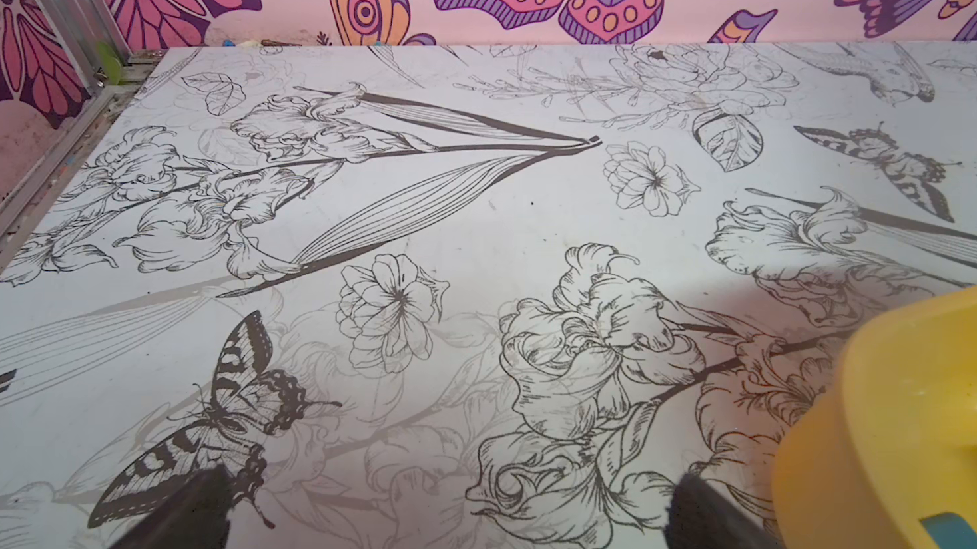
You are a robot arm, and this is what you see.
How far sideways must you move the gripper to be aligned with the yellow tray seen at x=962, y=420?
Roughly 20.4 cm right.
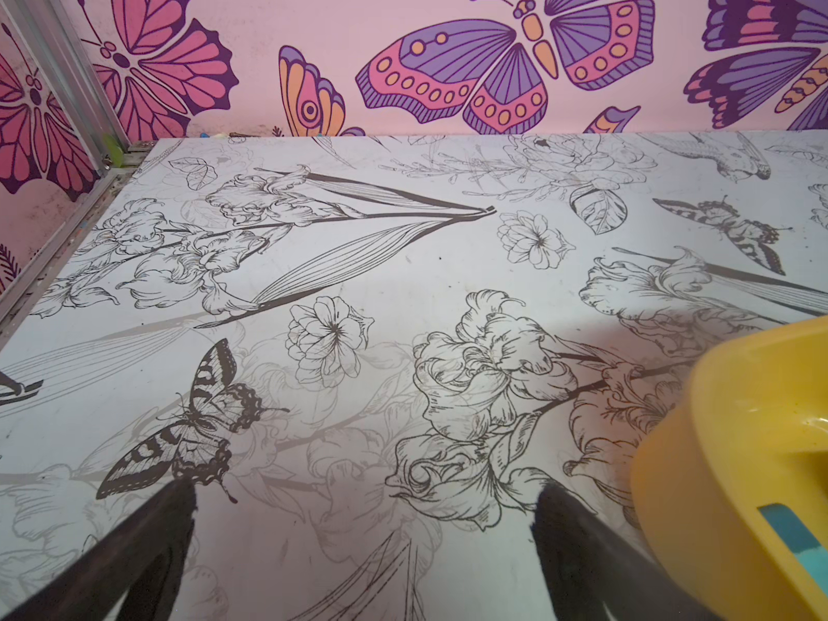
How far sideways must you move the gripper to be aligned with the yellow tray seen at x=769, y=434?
Roughly 20.0 cm right.
